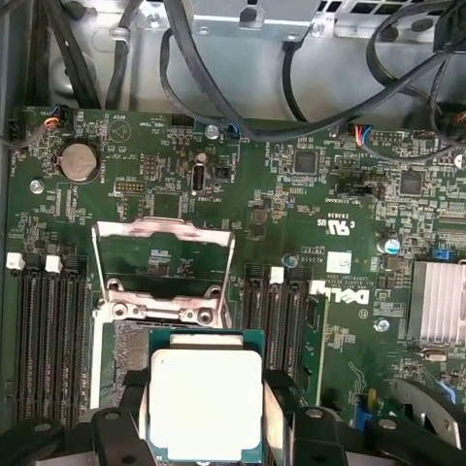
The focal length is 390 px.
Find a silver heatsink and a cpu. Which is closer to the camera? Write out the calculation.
Silver heatsink: at (457, 301), depth ≈ 20.1 cm
Cpu: at (205, 403), depth ≈ 13.9 cm
Comparison: 13.9 < 20.1
Closer: cpu
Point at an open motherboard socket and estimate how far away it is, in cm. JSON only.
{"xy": [125, 361], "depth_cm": 21.3}
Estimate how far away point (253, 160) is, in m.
0.21
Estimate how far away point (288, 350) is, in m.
0.21
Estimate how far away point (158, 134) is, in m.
0.21
